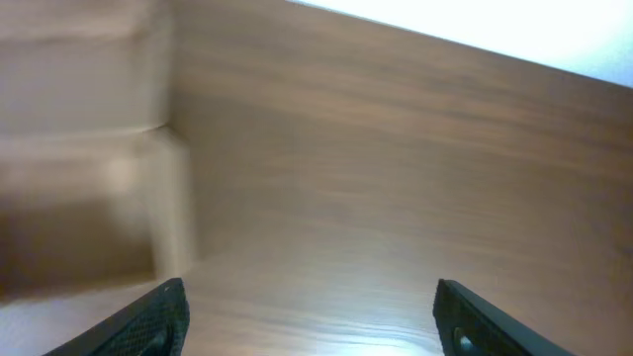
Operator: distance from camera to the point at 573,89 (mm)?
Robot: approx. 473 millimetres
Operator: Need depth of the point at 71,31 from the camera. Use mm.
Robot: approx. 320 millimetres
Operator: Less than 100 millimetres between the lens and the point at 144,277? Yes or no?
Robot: no
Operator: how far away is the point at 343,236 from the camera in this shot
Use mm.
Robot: approx. 399 millimetres
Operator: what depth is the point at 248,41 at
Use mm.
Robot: approx. 401 millimetres
